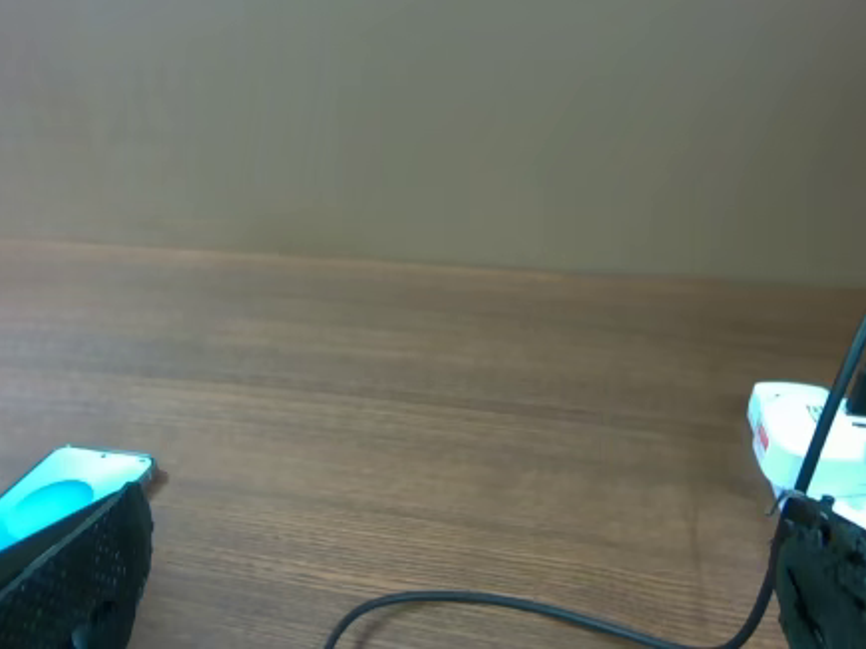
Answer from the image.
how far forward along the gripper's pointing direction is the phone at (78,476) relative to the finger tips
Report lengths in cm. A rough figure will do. 21
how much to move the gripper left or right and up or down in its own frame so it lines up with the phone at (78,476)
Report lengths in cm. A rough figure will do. 22 left, 17 down
